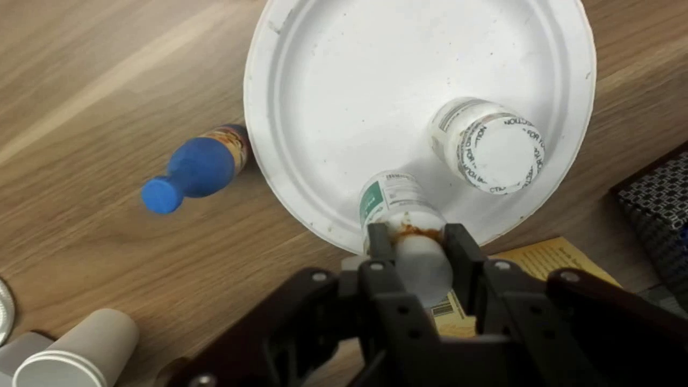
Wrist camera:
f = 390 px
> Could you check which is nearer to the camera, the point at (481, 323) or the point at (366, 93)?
the point at (481, 323)
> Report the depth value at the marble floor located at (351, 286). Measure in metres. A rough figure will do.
I don't see the marble floor anywhere in the frame.
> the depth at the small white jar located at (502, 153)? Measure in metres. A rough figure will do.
0.19 m
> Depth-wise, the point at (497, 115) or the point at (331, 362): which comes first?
the point at (497, 115)
